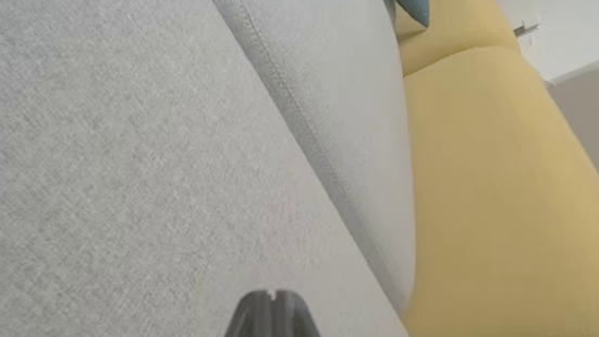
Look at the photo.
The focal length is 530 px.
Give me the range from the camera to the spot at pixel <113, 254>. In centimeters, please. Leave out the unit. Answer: 19.9
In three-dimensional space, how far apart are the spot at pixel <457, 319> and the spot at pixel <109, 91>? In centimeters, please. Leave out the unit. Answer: 70.6
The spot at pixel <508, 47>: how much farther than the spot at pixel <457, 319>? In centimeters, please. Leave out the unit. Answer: 87.0
